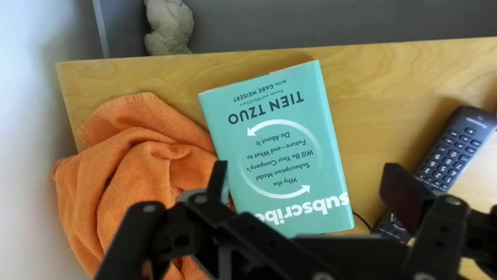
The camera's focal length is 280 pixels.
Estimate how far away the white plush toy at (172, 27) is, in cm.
53.3
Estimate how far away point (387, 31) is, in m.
0.544
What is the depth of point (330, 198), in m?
0.393
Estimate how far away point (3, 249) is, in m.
0.413
